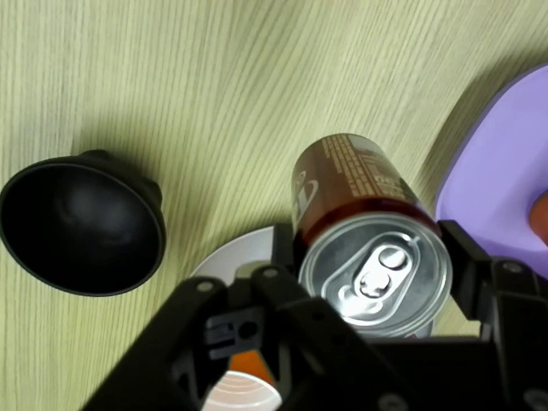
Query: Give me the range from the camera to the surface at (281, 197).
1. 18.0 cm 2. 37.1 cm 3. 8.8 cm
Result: 2
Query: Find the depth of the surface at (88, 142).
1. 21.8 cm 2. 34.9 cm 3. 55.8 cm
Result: 2
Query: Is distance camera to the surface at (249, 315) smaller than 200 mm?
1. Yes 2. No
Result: 1
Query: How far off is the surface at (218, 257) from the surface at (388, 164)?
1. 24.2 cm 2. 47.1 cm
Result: 1
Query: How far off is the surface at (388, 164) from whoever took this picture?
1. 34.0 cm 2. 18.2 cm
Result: 2
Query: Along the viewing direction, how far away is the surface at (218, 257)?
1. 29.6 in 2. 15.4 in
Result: 2
